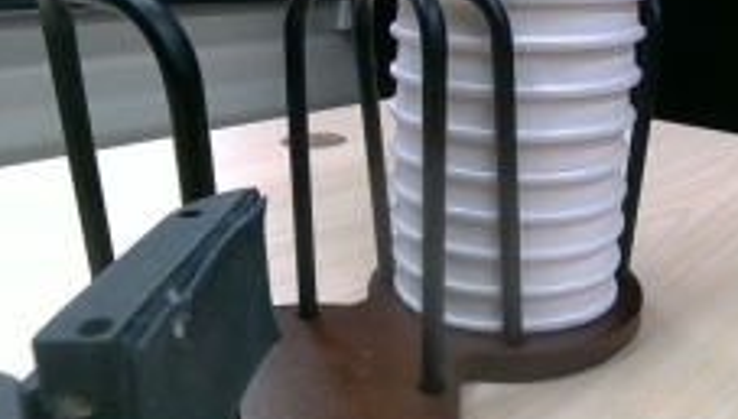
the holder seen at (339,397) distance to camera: 21.1 centimetres
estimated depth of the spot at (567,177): 21.7 centimetres
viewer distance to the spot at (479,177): 21.9 centimetres
